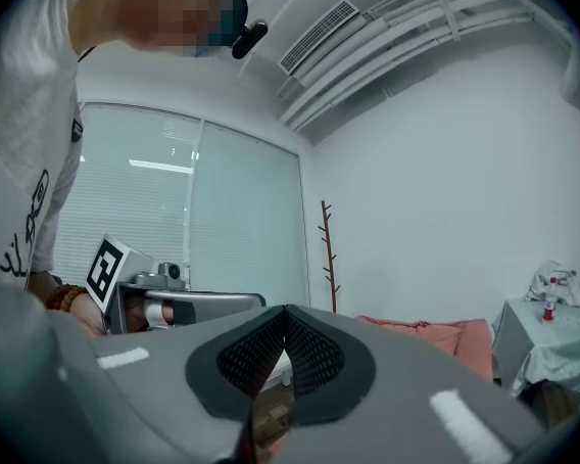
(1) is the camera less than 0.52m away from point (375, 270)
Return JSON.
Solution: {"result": false}
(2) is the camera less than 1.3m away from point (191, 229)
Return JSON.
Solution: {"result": true}
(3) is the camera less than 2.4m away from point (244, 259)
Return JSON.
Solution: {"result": true}
